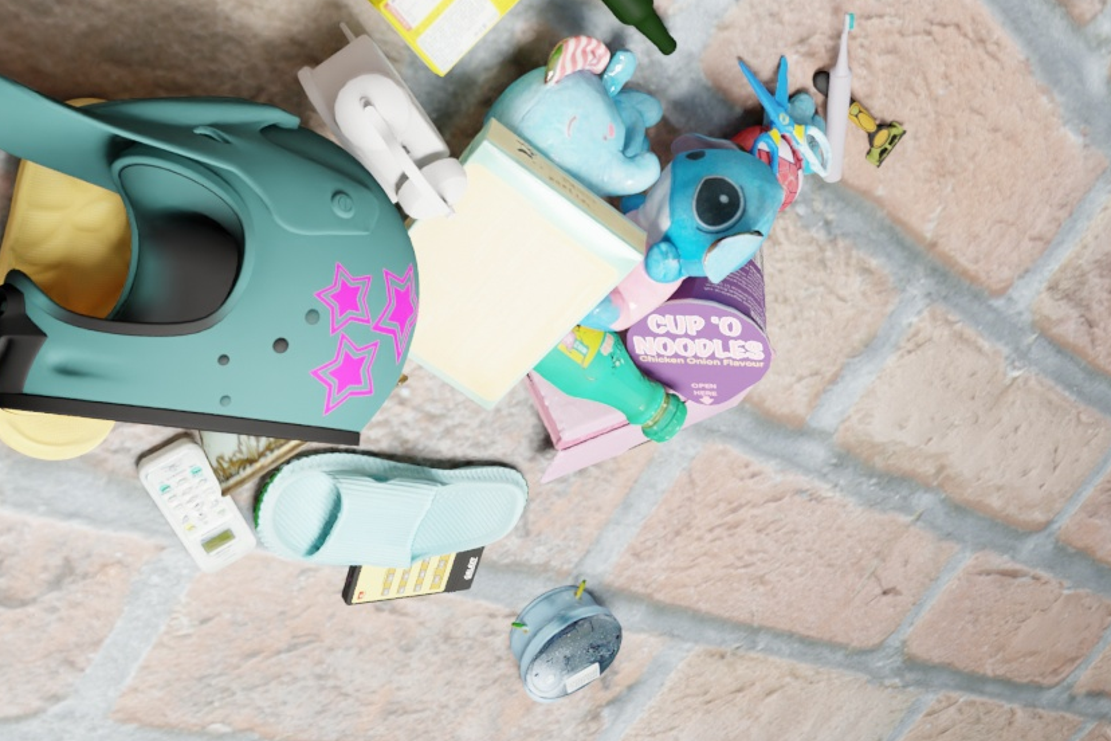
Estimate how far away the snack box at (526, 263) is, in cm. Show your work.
Endpoints: (574, 180), (431, 374)
Actual size ≈ 17.8 cm
Size in the image = √((574 − 431)² + (374 − 180)²) = 241 px
Focal length ≈ 1230 px
Depth = focal length × actual size ÷ size in the image = 1230 × 17.8 ÷ 241 = 90.8 cm
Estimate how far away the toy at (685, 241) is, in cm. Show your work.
Endpoints: (736, 147), (606, 331)
Actual size ≈ 17.6 cm
Size in the image = √((736 − 606)² + (331 − 147)²) = 225 px
Depth = focal length × actual size ÷ size in the image = 1230 × 17.6 ÷ 225 = 96.2 cm
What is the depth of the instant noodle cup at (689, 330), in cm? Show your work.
Endpoints: (623, 338), (765, 289)
Actual size ≈ 13.1 cm
Size in the image = √((765 − 623)² + (338 − 289)²) = 150 px
Depth = focal length × actual size ÷ size in the image = 1230 × 13.1 ÷ 150 = 107.4 cm
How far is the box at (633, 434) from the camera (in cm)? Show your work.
Endpoints: (540, 418), (746, 393)
Actual size ≈ 19.3 cm
Size in the image = √((746 − 540)² + (418 − 393)²) = 208 px
Depth = focal length × actual size ÷ size in the image = 1230 × 19.3 ÷ 208 = 114.1 cm
